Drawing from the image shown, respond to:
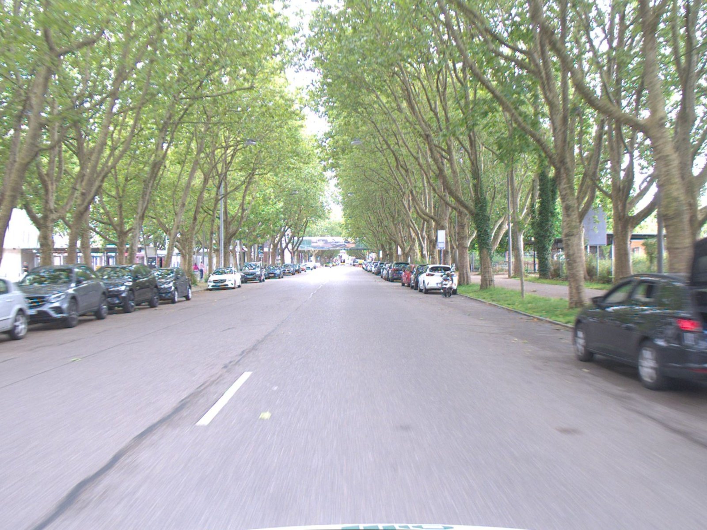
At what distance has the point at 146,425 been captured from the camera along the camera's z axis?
6.64 m

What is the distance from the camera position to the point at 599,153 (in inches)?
2076

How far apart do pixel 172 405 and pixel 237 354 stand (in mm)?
4308

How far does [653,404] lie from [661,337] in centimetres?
113

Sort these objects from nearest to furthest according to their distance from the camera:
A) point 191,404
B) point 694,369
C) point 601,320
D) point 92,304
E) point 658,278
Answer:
1. point 191,404
2. point 694,369
3. point 658,278
4. point 601,320
5. point 92,304

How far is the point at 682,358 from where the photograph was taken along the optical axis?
27.7 ft

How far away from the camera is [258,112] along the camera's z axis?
50.3m

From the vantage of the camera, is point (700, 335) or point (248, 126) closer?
point (700, 335)

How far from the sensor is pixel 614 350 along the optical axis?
414 inches

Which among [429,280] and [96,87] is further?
[429,280]

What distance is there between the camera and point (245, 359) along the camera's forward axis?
11065 millimetres

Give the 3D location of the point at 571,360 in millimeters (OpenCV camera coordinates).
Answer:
(3530, 1476, 11540)

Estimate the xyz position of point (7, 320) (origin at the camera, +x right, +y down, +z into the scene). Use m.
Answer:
(-7.38, 1.14, 15.29)

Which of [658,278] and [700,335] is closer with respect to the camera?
[700,335]

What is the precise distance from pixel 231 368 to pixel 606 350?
223 inches

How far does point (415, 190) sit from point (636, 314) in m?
51.5

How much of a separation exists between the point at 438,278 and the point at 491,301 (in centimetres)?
799

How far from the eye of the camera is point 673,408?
7.81 meters

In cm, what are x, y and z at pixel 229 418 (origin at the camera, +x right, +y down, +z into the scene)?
(-121, 142, 695)

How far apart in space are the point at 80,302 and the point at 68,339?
4.17 metres

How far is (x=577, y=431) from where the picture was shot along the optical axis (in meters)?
6.55

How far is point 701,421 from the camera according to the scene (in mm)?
7145

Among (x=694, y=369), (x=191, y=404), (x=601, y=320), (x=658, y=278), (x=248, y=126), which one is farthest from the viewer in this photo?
(x=248, y=126)
